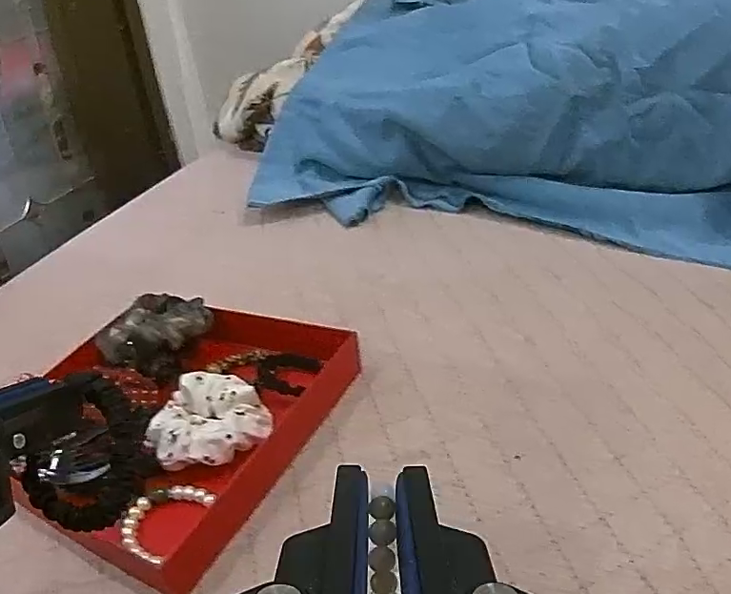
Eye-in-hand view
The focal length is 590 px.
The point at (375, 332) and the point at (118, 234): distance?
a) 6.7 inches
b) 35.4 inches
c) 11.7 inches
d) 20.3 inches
d
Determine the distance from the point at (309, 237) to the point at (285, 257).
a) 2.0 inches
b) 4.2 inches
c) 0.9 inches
a
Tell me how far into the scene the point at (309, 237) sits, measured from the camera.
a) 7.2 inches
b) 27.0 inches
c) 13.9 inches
b
